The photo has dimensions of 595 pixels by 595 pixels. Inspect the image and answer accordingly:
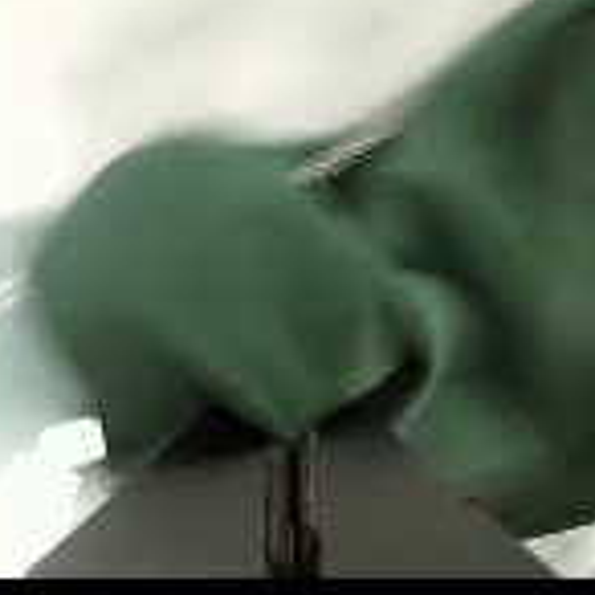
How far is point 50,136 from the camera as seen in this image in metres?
0.227

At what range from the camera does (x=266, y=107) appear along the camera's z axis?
0.276 metres

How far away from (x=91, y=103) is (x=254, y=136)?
59 mm

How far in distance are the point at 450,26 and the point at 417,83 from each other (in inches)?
0.86

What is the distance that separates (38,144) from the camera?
22.5 centimetres

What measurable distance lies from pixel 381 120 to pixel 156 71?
0.099m

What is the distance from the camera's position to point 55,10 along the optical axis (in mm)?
211

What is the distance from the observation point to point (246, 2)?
25.0 cm

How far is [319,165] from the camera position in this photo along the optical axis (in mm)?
302

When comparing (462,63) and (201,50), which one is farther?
(462,63)

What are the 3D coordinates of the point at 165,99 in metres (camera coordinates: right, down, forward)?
(-0.034, -0.050, 0.247)

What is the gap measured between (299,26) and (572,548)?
19.22 inches

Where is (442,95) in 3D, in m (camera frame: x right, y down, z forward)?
(0.050, -0.069, 0.333)

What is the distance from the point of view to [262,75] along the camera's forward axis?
26.8 centimetres

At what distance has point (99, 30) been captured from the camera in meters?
0.222

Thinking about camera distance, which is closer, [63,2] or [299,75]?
[63,2]

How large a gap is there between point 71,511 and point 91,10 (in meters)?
0.147

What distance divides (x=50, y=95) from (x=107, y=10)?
0.024 metres

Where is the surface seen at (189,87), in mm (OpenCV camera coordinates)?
(-28, -54, 251)

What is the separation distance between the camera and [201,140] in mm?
263
